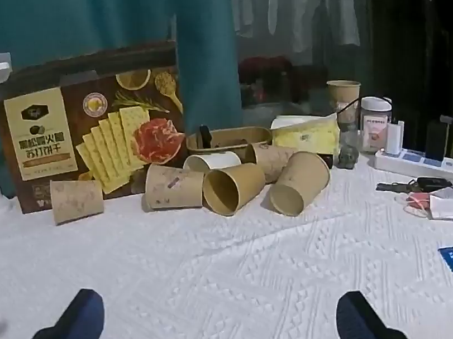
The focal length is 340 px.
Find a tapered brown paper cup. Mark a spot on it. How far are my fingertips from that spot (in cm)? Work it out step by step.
Where the fingertips would meet: at (220, 293), depth: about 12.9 cm
Tapered brown paper cup: at (229, 189), depth: about 53.2 cm
Forward = object depth - fingertip depth = 53.2 - 12.9 = 40.3 cm
Right of the fingertips: about 1.7 cm
Down from the fingertips: about -5.2 cm
Straight-line distance = sqrt(forward^2 + right^2 + down^2) = sqrt(40.3^2 + 1.7^2 + (-5.2)^2) = 40.7 cm
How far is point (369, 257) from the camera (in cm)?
38.6
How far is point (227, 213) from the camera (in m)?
0.521
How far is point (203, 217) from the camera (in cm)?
52.0
